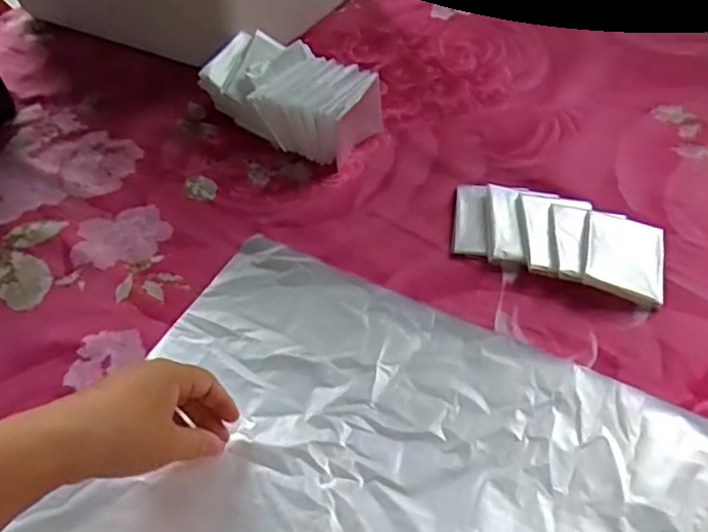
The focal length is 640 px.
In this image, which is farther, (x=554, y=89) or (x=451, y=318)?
(x=554, y=89)

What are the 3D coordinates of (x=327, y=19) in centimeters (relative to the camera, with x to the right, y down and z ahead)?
(-3.2, -30.6, 79.3)

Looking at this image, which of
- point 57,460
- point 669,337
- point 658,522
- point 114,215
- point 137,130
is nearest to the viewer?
point 57,460

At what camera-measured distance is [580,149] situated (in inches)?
24.46

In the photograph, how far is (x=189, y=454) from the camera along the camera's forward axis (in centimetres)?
36.9

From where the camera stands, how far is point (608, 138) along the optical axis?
0.627 metres

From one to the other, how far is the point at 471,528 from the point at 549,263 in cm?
22.1

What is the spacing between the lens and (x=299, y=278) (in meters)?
0.517

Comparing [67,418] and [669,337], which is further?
[669,337]

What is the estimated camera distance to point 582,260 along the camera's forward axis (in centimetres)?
50.5

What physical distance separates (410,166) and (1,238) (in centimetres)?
38.3

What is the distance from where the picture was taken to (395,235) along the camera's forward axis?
0.558 meters

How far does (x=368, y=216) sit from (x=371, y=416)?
20.2cm

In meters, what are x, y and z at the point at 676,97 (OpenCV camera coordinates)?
(0.331, -0.172, 0.654)

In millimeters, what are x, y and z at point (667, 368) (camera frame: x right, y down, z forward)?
(222, 73, 453)

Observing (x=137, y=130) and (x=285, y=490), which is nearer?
(x=285, y=490)

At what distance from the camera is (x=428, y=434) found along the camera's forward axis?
1.407 ft

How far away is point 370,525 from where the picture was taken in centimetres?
39.1

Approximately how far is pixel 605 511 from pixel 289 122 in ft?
1.376

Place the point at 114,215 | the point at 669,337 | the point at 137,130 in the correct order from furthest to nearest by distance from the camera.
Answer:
the point at 137,130
the point at 114,215
the point at 669,337

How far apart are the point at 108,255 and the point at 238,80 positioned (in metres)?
0.215

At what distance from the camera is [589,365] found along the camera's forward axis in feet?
1.505

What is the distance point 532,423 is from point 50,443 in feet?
0.961
